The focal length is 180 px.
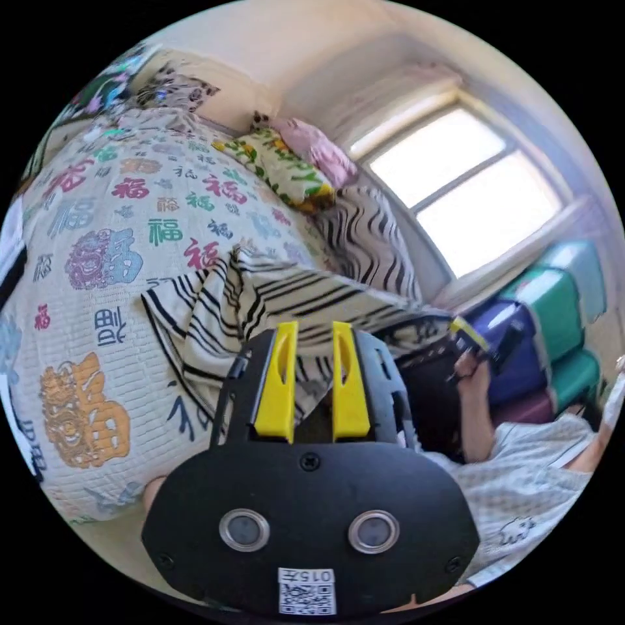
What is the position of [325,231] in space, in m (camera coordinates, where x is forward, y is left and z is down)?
(1.253, -0.070, -0.646)

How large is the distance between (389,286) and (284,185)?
0.964 meters

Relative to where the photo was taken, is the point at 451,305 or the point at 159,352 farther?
the point at 451,305

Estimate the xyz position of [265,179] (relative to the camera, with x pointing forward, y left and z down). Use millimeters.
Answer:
(1045, 363, -996)

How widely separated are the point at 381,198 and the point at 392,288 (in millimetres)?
746

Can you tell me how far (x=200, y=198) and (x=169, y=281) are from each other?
42.8cm

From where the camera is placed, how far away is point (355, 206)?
1.021 metres

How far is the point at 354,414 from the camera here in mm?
66

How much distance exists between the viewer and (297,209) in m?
1.169

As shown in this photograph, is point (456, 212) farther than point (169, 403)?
Yes

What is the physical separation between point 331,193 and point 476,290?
3.968 ft

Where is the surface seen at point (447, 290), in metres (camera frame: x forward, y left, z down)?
(1.123, -0.962, -0.214)

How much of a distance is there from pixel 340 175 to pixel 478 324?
1.475 metres

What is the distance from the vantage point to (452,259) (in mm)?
1263

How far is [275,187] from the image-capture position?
1052 millimetres

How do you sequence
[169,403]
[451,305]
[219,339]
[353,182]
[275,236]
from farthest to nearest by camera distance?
[353,182], [451,305], [275,236], [219,339], [169,403]

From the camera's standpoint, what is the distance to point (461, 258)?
1210 millimetres

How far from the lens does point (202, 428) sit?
274mm

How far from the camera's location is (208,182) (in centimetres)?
60.0

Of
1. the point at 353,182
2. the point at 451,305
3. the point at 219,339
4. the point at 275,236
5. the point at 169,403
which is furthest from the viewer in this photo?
the point at 353,182

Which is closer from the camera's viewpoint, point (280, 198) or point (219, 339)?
point (219, 339)

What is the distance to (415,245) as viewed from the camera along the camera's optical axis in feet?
4.152

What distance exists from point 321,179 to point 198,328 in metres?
1.305
